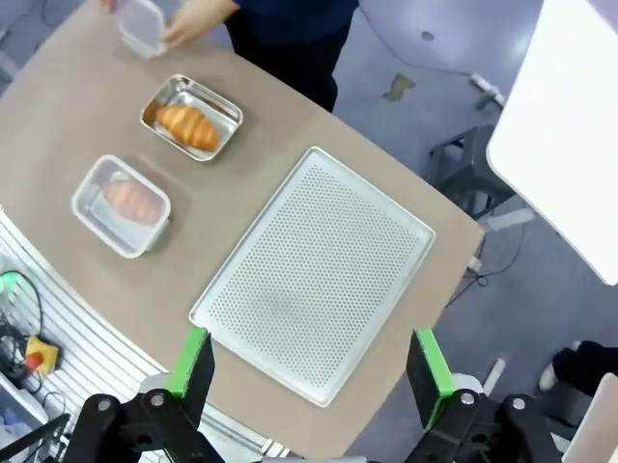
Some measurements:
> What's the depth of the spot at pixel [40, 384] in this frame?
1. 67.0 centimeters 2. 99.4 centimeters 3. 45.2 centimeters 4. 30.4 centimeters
1
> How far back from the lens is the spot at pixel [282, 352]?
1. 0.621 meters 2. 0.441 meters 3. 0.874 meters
1
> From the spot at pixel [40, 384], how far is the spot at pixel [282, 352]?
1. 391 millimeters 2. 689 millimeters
2
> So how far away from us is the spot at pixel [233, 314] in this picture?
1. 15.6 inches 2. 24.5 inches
2
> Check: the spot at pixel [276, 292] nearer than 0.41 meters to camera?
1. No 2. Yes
1
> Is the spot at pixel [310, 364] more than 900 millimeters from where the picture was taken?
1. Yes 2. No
2
